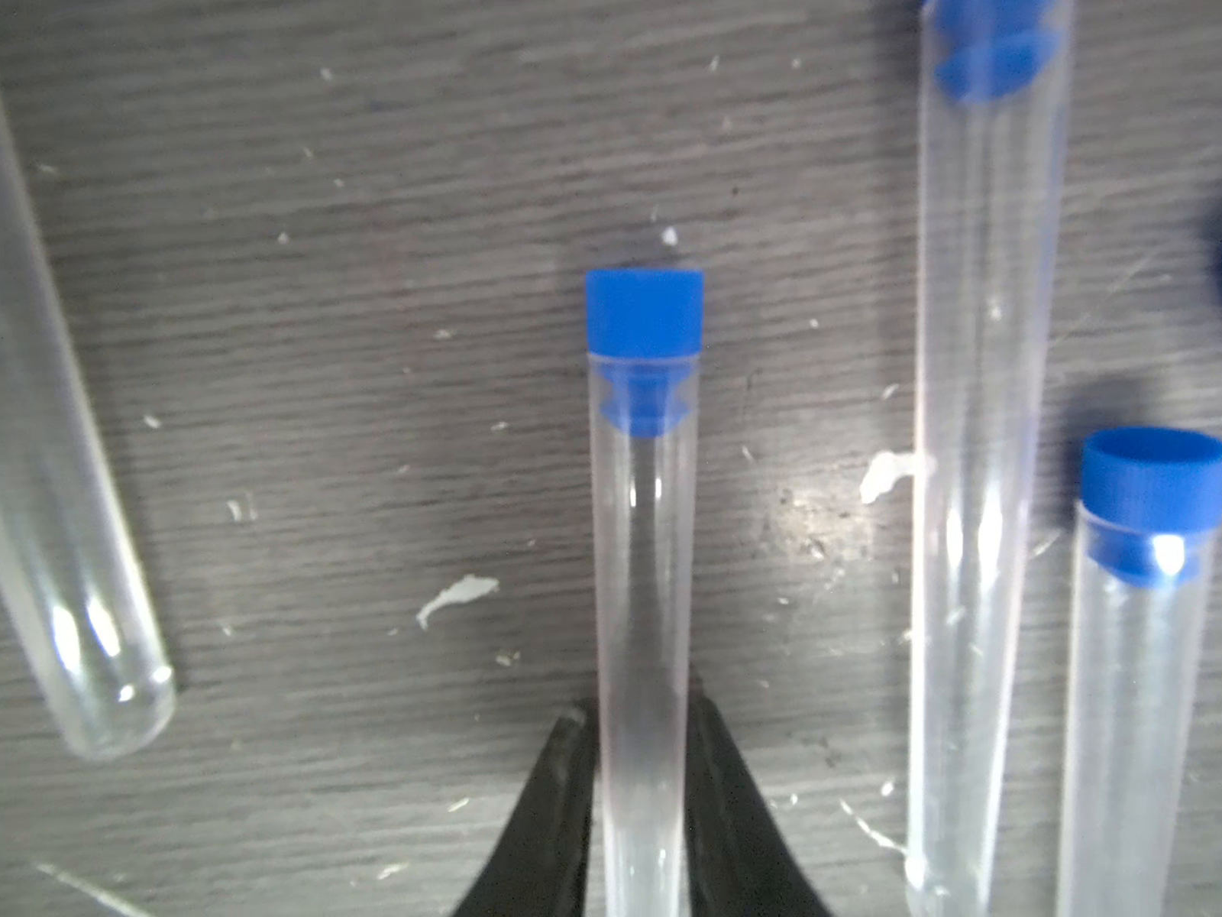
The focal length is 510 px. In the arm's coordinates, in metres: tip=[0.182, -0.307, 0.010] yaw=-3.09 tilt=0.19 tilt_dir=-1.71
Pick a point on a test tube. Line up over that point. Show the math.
Test tube: pixel (28, 479)
Spot straight below the gripper: (625, 733)
Error right in the image ~ -0.094 m
Error up in the image ~ 0.048 m
Image right, in the arm's axes = (cos(yaw), sin(yaw)) = (cos(-3.09), sin(-3.09)) = (-0.999, -0.052)
Image up, in the arm's axes = (-sin(yaw), cos(yaw)) = (0.052, -0.999)
Move = error right * image right + error up * image up = -0.094 * (-0.999, -0.052) + 0.048 * (0.052, -0.999) = (0.096, -0.043) m
Goal = tip + move = (0.182, -0.307) + (0.096, -0.043) = (0.278, -0.350) m
Distance to move = sqrt(0.096**2 + (-0.043)**2) = 0.105 m
Lined up already (within 0.02 m)? 0.105 >= 0.02, so no
